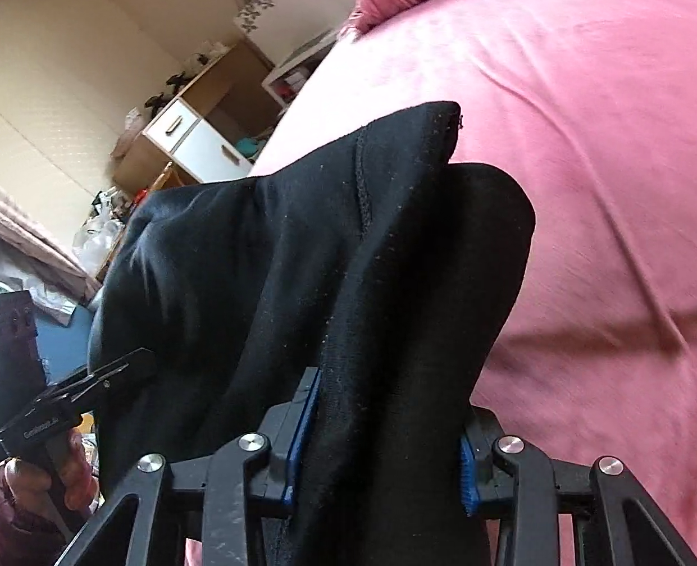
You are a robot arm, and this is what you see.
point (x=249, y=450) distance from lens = 0.077 metres
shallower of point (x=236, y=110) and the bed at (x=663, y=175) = The bed at (x=663, y=175)
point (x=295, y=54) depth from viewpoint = 1.535 metres
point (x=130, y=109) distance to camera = 1.568 metres
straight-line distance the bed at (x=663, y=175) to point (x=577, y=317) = 0.123 metres
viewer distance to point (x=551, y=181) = 0.206 metres
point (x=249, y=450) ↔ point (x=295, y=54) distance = 1.937 metres
